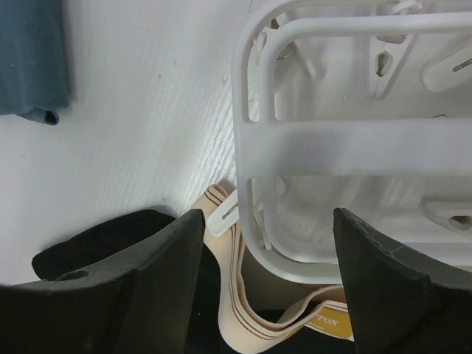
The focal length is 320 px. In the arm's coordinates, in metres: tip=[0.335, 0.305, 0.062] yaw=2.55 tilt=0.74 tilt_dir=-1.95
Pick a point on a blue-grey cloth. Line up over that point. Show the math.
Blue-grey cloth: at (12, 59)
Going straight down, the gripper lands at: (268, 211)
Gap right in the image ≈ -0.160 m
Gap up in the image ≈ 0.079 m
Image right, in the arm's axes = (cos(yaw), sin(yaw)) = (cos(2.55), sin(2.55)) = (-0.830, 0.558)
Image up, in the arm's axes = (-sin(yaw), cos(yaw)) = (-0.558, -0.830)
Move = gap right × image right + gap up × image up = -0.160 × (-0.830, 0.558) + 0.079 × (-0.558, -0.830) = (0.089, -0.155) m
Goal = tip + move = (0.335, 0.305) + (0.089, -0.155) = (0.424, 0.150) m
Distance to move = √(0.089² + (-0.155)²) = 0.179 m
Already lined up (within 0.02 m)? 0.179 ≥ 0.02, so no
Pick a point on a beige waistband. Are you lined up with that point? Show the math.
Beige waistband: at (251, 333)
Going straight down, the gripper lands at: (268, 211)
Gap right in the image ≈ -0.008 m
Gap up in the image ≈ -0.063 m
Image right, in the arm's axes = (cos(yaw), sin(yaw)) = (cos(2.55), sin(2.55)) = (-0.830, 0.558)
Image up, in the arm's axes = (-sin(yaw), cos(yaw)) = (-0.558, -0.830)
Move = gap right × image right + gap up × image up = -0.008 × (-0.830, 0.558) + (-0.063) × (-0.558, -0.830) = (0.042, 0.048) m
Goal = tip + move = (0.335, 0.305) + (0.042, 0.048) = (0.377, 0.353) m
Distance to move = √(0.042² + 0.048²) = 0.064 m
Lined up (within 0.02 m)? 0.064 ≥ 0.02, so no
